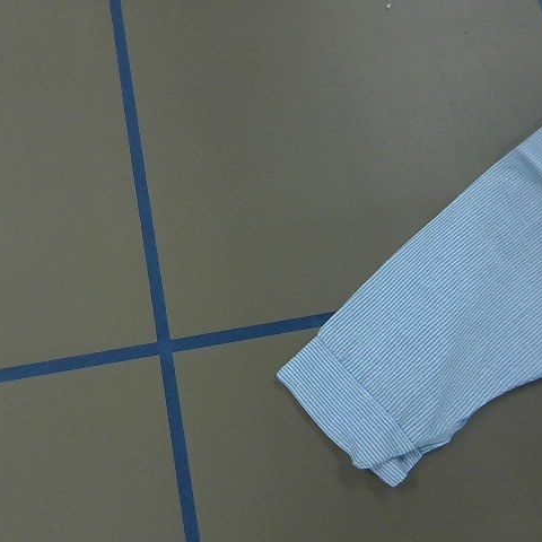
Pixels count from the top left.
Q1. What is the longest measurement of the cuff at (328, 392)? A rough figure will do.
A1. 12 cm

Q2. gripper aperture needed for the cuff at (328, 392)? A rough figure will do.
A2. 4 cm

Q3. Give me the range from the camera to the cuff at (328, 392). A rough figure will do.
A3. 40 cm

